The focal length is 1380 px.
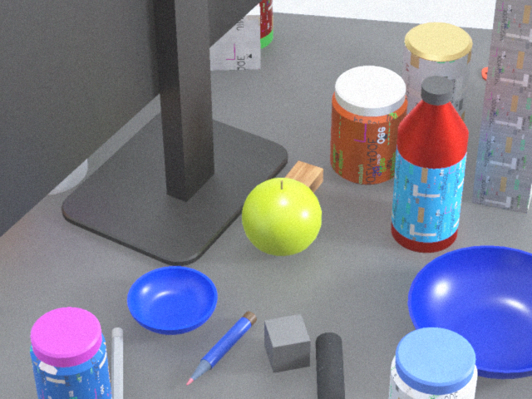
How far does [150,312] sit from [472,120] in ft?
1.528

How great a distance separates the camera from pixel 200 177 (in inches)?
57.68

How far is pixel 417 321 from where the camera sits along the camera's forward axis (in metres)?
1.296

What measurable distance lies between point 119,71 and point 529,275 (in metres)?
0.443

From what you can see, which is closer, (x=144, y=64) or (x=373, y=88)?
(x=144, y=64)

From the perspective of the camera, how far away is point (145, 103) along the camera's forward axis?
1365 mm

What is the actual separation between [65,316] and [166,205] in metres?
0.337

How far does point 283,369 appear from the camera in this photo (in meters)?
1.286

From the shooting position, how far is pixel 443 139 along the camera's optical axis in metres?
1.322

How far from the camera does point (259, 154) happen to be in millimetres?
1516

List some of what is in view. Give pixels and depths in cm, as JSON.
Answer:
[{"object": "jar", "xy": [433, 366], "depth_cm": 113.9}, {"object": "bottle", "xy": [429, 170], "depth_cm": 133.8}]

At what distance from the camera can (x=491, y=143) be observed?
55.45 inches

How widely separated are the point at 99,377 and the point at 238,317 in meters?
0.238

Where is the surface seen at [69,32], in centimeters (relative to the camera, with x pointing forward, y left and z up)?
(120.7, 17.2, 14.6)

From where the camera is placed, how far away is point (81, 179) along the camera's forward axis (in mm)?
1500

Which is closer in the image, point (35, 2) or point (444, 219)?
point (35, 2)

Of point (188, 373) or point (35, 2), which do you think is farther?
point (188, 373)

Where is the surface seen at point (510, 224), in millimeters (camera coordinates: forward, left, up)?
(1442, -256, -26)
